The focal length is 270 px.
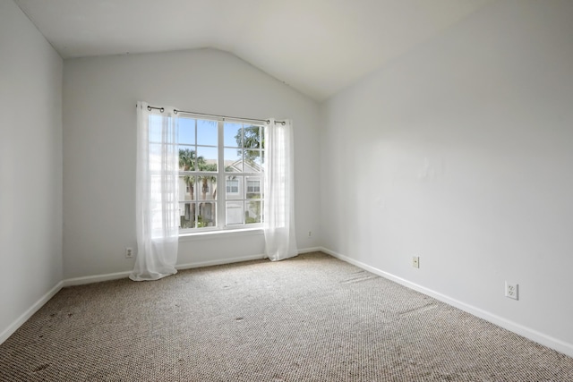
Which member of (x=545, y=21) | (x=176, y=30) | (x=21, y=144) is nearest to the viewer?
(x=545, y=21)

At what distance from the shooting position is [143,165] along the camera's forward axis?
10.5 ft

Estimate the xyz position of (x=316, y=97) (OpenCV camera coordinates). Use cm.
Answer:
(48, -150, 429)

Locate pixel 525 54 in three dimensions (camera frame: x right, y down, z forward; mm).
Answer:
(1722, -989, 1938)

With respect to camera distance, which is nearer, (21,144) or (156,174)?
(21,144)

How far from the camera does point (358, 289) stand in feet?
9.34

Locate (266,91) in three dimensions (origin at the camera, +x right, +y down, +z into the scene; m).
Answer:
(-0.30, -1.50, 4.06)

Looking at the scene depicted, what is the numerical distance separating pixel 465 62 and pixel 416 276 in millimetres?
2080

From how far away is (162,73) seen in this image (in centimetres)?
341

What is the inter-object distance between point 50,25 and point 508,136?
156 inches

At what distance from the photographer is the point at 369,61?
314 centimetres

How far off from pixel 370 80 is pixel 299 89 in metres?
1.24

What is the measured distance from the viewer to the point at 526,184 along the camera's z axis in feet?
6.39

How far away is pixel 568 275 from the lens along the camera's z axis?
1.76m

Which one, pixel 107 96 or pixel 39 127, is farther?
pixel 107 96

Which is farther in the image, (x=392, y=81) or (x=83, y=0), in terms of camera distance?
(x=392, y=81)

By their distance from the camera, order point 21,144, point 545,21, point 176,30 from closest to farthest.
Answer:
point 545,21 → point 21,144 → point 176,30

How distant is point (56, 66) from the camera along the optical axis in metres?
2.81

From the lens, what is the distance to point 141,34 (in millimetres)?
2846

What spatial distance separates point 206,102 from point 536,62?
11.1 ft

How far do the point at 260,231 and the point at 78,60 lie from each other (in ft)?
9.91

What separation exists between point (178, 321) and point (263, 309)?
2.34 ft

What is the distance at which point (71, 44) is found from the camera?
271cm
